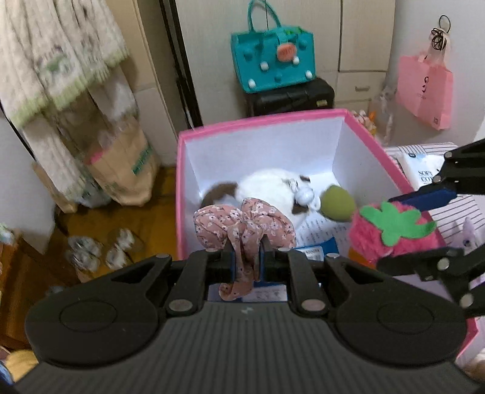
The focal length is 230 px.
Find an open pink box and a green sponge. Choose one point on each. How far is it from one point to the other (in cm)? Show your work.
Open pink box: at (261, 120), depth: about 24.6 cm
Green sponge: at (338, 206), depth: about 26.2 cm
Difference in the image plane: about 13.9 cm
Depth difference = 26.2 - 24.6 = 1.6 cm
Distance = sqrt(difference in the image plane^2 + depth difference^2) = sqrt(13.9^2 + 1.6^2) = 14.0 cm
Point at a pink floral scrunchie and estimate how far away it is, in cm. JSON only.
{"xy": [242, 224], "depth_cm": 13.9}
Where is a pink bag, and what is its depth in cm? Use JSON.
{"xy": [424, 91], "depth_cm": 68.3}
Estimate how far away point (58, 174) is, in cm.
56.8
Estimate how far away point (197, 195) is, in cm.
27.0
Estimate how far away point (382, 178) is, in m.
0.21
